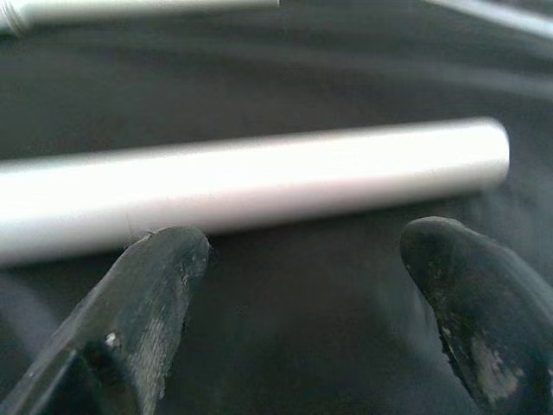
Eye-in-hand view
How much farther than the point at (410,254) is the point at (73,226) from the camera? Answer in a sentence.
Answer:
The point at (73,226) is farther by 2.4 centimetres.
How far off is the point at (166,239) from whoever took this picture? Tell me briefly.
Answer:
Close to 8.0 centimetres.
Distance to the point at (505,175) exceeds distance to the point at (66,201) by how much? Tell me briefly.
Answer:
3.4 centimetres behind.
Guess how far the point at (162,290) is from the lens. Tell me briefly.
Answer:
6.9 centimetres from the camera.
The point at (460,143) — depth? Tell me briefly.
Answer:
Maybe 14.8 centimetres.
